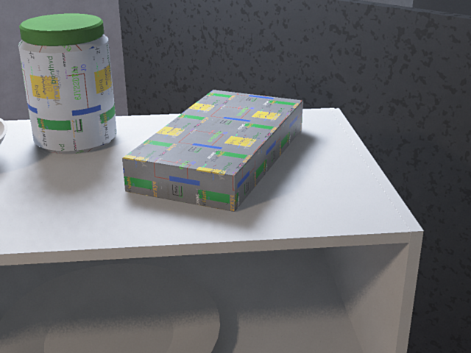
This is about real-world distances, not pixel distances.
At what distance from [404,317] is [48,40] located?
0.41m

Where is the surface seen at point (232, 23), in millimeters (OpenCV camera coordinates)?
(-4, -259, 1089)

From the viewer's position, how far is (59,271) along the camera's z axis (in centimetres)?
82.1

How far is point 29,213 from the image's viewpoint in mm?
550

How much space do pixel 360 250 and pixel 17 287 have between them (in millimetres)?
418

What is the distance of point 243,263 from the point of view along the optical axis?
32.79 inches

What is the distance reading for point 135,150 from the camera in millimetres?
583

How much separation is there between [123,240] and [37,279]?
1.127ft

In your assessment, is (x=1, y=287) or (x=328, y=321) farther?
(x=1, y=287)

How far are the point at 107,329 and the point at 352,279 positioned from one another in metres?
0.28

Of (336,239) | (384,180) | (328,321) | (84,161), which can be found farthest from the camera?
(328,321)

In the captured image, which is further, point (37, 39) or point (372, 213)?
point (37, 39)

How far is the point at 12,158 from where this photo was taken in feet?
2.15

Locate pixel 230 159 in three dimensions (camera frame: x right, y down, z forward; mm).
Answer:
(-4, -14, 563)

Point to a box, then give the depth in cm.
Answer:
[214,150], 58.2 cm

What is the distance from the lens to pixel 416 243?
52.3 centimetres

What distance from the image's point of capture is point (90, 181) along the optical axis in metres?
0.60

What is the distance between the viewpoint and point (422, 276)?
1.00m
